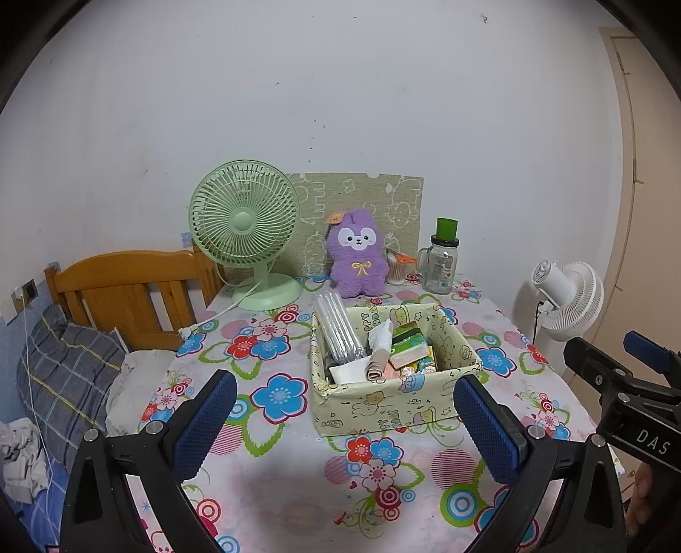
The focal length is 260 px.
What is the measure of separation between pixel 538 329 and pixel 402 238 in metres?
0.572

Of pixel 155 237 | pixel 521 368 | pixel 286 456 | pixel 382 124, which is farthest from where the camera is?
pixel 155 237

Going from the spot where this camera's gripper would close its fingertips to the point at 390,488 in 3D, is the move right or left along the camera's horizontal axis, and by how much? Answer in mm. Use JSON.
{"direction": "right", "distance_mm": 52}

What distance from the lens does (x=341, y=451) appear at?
274 mm

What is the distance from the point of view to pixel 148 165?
1.725 ft

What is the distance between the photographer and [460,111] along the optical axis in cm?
54.1

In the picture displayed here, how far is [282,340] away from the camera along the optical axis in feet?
1.546

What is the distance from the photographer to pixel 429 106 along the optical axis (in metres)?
0.537

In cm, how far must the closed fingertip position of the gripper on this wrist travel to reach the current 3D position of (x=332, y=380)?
20.8

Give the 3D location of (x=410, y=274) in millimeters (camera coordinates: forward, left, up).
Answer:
(745, -195, 68)

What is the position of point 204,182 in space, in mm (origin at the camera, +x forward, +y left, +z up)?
(388, 249, 205)

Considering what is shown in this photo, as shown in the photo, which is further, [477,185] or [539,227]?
[539,227]

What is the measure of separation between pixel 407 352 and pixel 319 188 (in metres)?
0.483

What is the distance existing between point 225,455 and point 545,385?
50.0cm

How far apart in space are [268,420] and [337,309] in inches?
7.05

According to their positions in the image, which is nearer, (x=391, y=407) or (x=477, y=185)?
(x=391, y=407)

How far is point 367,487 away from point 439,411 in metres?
0.129

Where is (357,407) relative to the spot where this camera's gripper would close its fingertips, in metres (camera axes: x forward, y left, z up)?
(0.129, -0.015, -0.081)

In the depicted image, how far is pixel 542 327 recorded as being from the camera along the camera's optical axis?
2.300 feet

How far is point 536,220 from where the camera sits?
0.701m

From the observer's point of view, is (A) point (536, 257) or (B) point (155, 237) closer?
(B) point (155, 237)

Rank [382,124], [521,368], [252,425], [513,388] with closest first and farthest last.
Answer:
[252,425], [513,388], [521,368], [382,124]

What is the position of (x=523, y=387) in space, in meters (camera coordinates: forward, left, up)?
(0.339, -0.297, -0.149)

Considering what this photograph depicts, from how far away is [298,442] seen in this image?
284mm

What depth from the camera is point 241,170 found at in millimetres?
401

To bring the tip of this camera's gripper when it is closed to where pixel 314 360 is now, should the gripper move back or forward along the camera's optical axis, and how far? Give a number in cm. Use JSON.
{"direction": "forward", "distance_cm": 14.8}

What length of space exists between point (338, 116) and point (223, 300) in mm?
544
